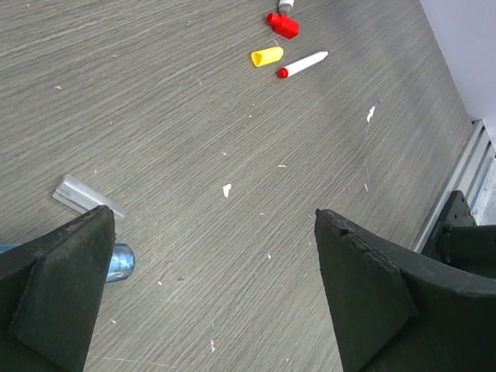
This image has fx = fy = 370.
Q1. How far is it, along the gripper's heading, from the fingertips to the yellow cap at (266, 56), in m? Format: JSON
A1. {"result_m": 0.194}

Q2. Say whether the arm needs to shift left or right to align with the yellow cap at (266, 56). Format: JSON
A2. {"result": "right"}

